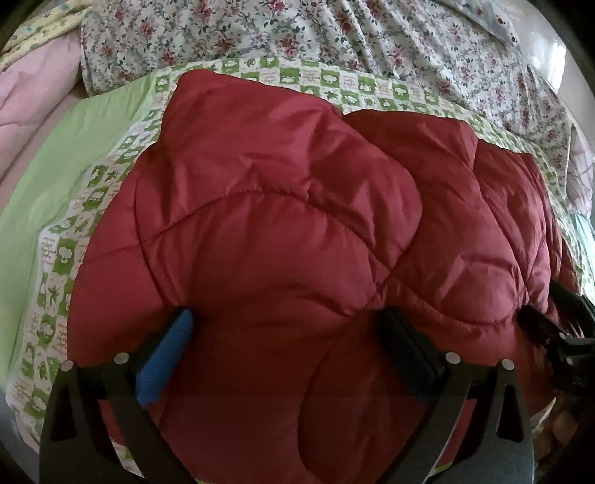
- Can you see the dark red quilted padded garment?
- Yes.
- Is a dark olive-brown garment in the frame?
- No.
